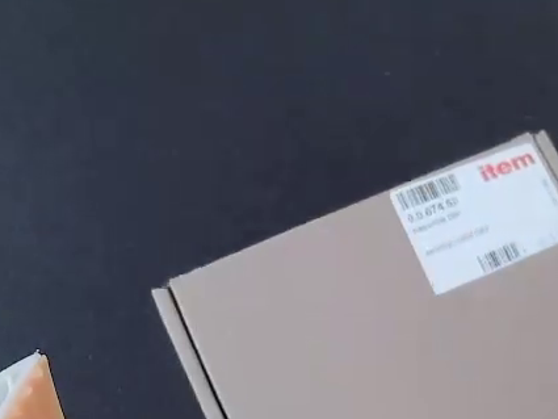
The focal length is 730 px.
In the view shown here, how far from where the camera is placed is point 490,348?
25.6cm

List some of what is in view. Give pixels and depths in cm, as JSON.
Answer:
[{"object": "white label", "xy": [483, 210], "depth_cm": 27.6}]

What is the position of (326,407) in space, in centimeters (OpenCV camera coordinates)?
(1.6, 7.0, 25.0)

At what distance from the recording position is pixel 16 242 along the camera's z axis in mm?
372

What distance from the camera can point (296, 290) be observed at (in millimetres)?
266

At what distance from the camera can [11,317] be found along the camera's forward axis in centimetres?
35.6

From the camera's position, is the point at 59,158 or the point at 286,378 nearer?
the point at 286,378

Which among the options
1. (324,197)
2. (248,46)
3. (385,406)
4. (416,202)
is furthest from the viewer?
(248,46)

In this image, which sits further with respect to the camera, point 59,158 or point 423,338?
point 59,158

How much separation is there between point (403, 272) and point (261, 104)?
16.8 centimetres

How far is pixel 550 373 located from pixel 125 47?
0.992ft

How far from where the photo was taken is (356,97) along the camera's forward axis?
1.327 feet

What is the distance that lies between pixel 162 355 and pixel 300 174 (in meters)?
0.120

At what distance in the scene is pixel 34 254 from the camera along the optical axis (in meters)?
0.369

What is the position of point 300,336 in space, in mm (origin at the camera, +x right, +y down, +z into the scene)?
(7, 46, 260)

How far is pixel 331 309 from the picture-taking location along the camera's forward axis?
263 mm

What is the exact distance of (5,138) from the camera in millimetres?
396

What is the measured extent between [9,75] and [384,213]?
265 mm
